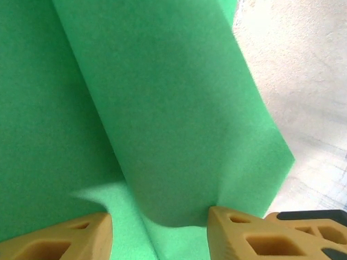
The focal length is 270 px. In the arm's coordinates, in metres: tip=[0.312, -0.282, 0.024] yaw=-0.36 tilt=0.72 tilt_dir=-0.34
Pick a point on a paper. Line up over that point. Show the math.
Paper: at (163, 96)
Spot straight below the gripper: (155, 219)
Gap right in the picture ≈ 0.001 m
Gap up in the picture ≈ 0.045 m
Picture right, in the arm's axes = (cos(yaw), sin(yaw)) = (cos(-0.36), sin(-0.36)) = (0.936, -0.352)
Picture up, in the arm's axes = (-sin(yaw), cos(yaw)) = (0.352, 0.936)
Move = gap right · picture right + gap up · picture up = 0.001 · (0.936, -0.352) + 0.045 · (0.352, 0.936) = (0.017, 0.042) m
New position = tip + move = (0.312, -0.282) + (0.017, 0.042) = (0.329, -0.240) m
Distance to move = √(0.017² + 0.042²) = 0.045 m
Lined up before the move (within 0.02 m)? 0.045 ≥ 0.02, so no
